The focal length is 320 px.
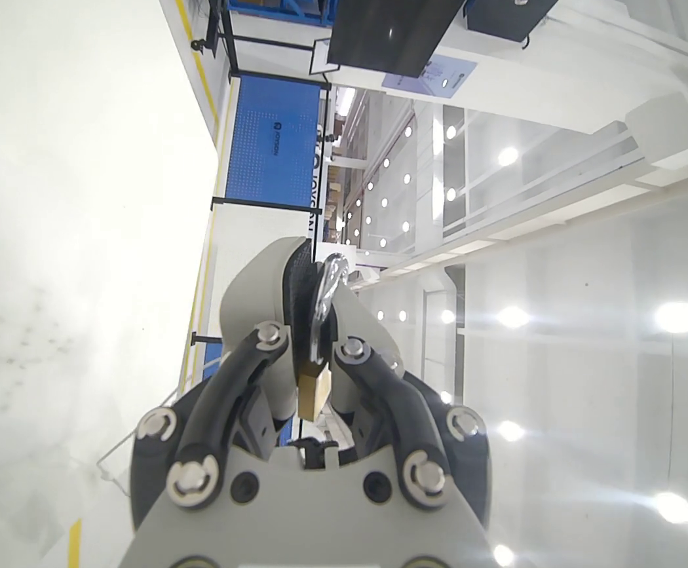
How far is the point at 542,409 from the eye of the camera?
5032mm

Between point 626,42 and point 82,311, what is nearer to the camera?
point 82,311

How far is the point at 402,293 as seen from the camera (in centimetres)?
703.1

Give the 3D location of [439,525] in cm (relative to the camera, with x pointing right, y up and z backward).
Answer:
(1.8, -4.5, -5.9)

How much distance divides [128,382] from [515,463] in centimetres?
634.3

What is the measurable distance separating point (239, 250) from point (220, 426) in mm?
3528

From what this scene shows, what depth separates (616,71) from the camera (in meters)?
3.329

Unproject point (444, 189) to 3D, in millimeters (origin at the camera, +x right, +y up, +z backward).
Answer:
(1912, 1795, -6024)

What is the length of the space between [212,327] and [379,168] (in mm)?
5283

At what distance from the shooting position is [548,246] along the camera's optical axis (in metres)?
5.196

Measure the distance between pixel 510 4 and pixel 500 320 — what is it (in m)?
4.413

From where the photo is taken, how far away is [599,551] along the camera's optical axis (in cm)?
432.0

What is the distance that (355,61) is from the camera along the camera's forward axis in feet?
8.875

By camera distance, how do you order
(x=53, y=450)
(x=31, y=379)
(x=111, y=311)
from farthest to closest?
(x=111, y=311) > (x=53, y=450) > (x=31, y=379)

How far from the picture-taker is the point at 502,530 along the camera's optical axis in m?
5.228

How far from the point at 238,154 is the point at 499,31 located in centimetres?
305.6

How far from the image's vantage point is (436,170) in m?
5.915

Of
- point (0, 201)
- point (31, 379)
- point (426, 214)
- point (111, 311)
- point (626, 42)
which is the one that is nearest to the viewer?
point (0, 201)

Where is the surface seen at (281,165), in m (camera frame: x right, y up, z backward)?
(-0.731, 1.391, -3.568)

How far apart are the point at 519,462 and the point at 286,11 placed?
6.833m

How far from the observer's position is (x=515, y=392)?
5.321m

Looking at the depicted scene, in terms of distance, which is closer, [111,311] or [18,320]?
[18,320]

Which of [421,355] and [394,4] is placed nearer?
[394,4]
